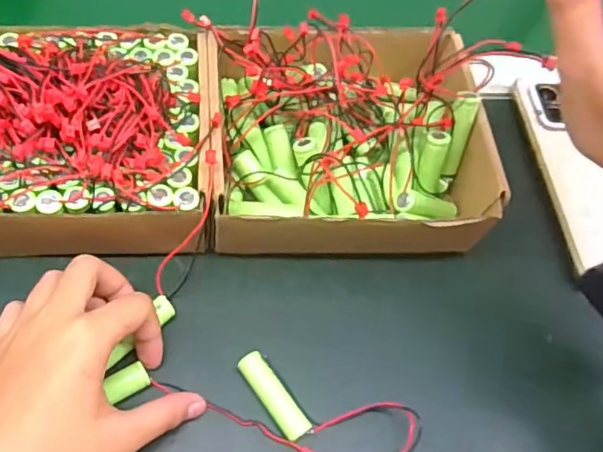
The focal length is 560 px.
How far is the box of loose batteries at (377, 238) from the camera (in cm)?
34.0
